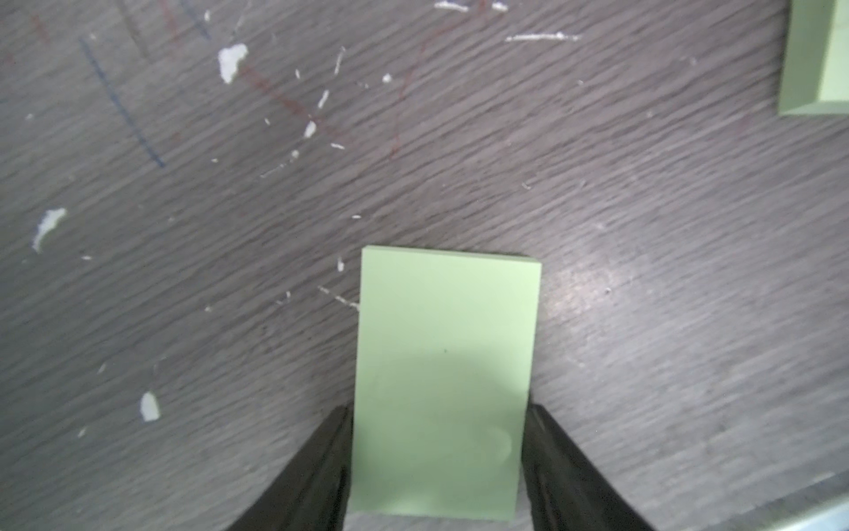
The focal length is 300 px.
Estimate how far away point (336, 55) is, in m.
0.085
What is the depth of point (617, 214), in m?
0.090
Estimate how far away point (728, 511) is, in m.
0.101
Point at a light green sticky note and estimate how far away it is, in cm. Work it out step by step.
Pixel: (446, 306)
Endpoints: (356, 378), (528, 390)
Span in the image = √((528 - 356)² + (390 - 378)²) = 172 px
True span ≈ 5.0 cm
Depth = focal length · true span / span in the image = 300 · 5.0 / 172 = 8.7 cm
